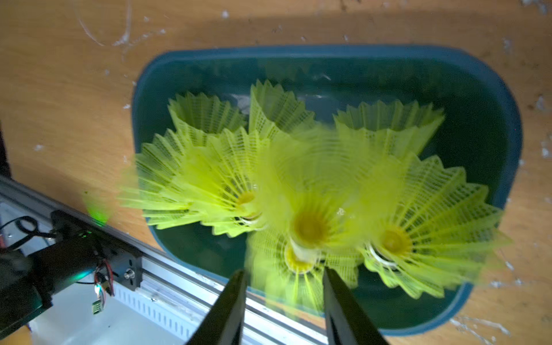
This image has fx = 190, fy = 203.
- If the end effector wanted to touch the motion-blurred shuttlecock at (x=432, y=230), how should it shift along each of its own axes (centimeters)? Roughly is fine.
- That's 9cm right, 1cm up and 2cm forward.
